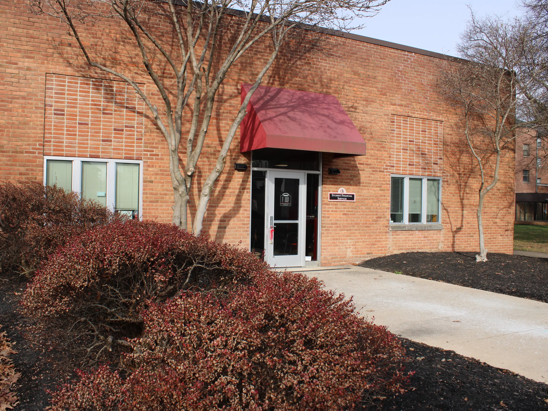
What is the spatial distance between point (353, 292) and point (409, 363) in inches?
148

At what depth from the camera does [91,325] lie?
3866 mm

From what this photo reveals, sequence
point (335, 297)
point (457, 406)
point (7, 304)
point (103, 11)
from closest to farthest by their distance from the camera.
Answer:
point (457, 406), point (7, 304), point (335, 297), point (103, 11)

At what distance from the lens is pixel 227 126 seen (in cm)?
992

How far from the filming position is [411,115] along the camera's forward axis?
40.7 feet

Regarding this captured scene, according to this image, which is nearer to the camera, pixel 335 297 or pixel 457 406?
pixel 457 406

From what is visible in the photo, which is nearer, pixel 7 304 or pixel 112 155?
pixel 7 304

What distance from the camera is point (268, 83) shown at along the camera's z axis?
34.2 feet

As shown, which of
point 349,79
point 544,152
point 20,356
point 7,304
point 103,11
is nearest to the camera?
point 20,356

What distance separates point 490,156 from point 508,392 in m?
11.6

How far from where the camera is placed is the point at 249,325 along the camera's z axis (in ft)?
9.37

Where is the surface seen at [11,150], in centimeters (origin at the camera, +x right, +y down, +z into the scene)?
(-493, -104, 835)

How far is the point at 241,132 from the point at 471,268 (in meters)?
6.19

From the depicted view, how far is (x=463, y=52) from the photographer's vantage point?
13.2m

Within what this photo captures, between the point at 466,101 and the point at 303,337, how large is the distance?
12.1 metres

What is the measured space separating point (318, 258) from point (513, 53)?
23.7 feet

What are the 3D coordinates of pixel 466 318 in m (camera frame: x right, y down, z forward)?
(2.82, 1.66, 6.37)

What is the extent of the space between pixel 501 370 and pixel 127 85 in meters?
8.32

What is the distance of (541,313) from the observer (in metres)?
6.76

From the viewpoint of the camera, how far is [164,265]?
4088mm

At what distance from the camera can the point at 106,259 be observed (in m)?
3.65

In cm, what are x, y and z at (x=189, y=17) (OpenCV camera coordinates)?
(-163, -361, 845)

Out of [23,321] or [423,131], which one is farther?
[423,131]
